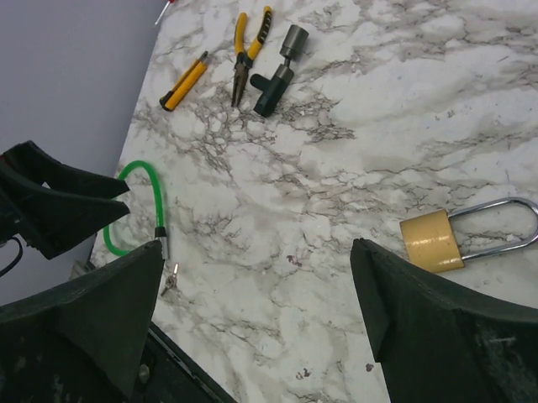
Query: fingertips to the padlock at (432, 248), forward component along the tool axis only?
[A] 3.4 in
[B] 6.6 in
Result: [A]
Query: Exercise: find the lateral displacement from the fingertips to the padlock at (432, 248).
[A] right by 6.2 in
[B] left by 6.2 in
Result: [A]
